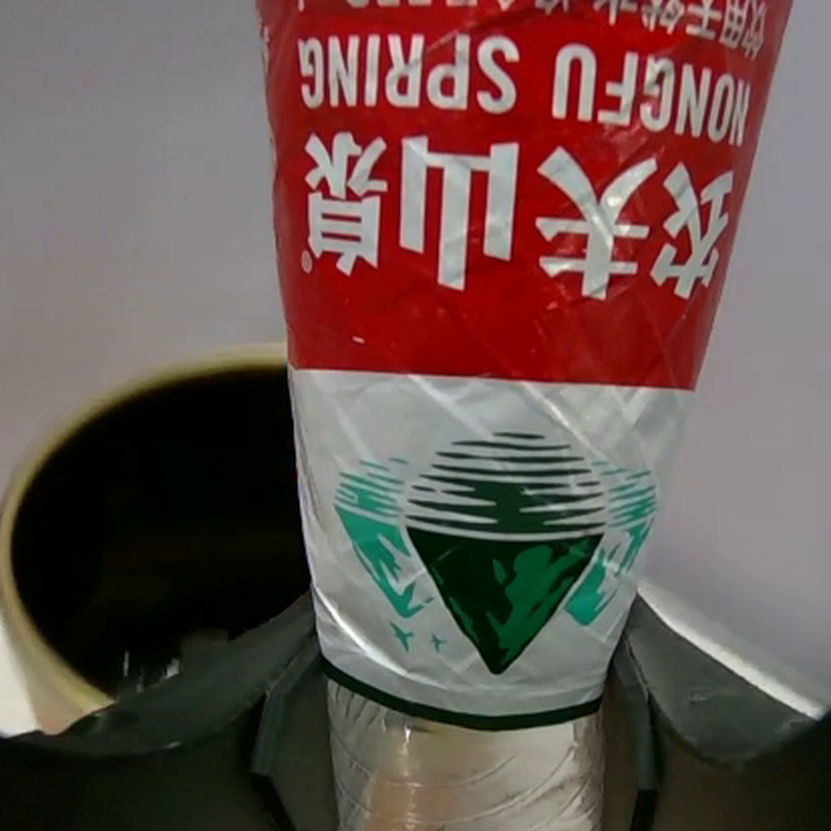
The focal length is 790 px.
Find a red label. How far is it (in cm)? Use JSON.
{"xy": [514, 176], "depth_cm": 7.0}
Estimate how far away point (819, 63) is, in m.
0.491
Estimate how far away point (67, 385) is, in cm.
53.3
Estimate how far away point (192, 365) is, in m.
0.374
